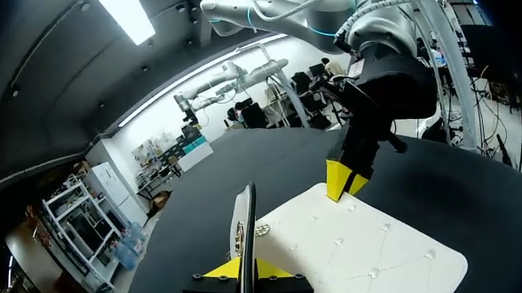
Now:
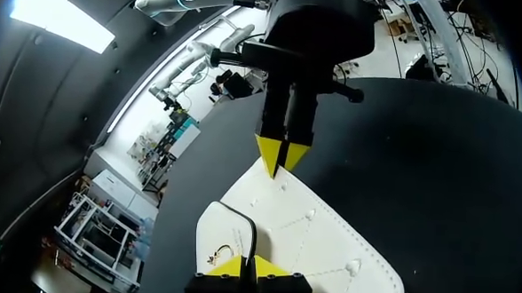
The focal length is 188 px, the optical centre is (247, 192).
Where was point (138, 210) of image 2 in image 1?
[127, 212]
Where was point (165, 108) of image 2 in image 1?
[184, 119]
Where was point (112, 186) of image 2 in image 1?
[108, 180]
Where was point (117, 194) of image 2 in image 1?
[112, 189]
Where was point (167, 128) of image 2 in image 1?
[176, 140]
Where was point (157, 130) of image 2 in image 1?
[166, 140]
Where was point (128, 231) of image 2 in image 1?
[113, 229]
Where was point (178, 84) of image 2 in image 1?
[202, 99]
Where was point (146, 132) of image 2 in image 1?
[155, 138]
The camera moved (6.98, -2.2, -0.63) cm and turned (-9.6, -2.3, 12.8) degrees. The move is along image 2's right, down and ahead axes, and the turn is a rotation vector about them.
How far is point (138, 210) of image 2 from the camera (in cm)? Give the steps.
Match in image 1: (127, 212)
Lens distortion: too large to triangulate
Depth ≈ 403.6 cm
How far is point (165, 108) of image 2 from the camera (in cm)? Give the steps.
Match in image 1: (184, 119)
Lens distortion: too large to triangulate
Depth ≈ 149.2 cm
